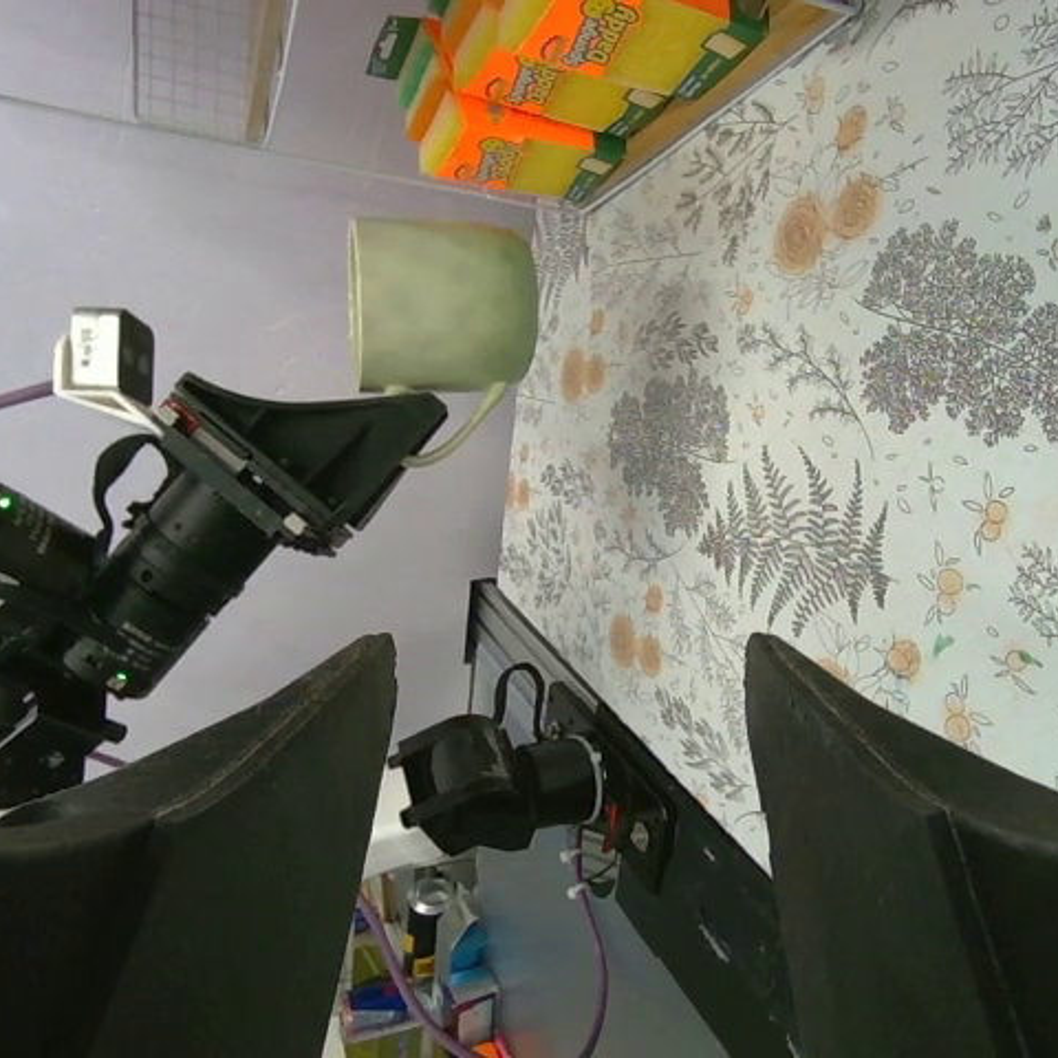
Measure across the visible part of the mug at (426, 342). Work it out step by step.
Real size ≈ 8.8 cm
Opposite edges: (351, 342), (534, 342)
Apparent size = 534 - 351 = 183 px
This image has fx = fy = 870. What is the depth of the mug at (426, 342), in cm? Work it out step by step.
Distance = focal length * real size / apparent size = 870 * 8.8 / 183 = 41.8 cm
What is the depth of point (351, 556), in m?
0.843
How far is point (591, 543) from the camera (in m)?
0.669
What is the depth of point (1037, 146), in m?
0.323
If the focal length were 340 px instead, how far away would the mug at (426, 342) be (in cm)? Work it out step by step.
Distance = focal length * real size / apparent size = 340 * 8.8 / 183 = 16.3 cm
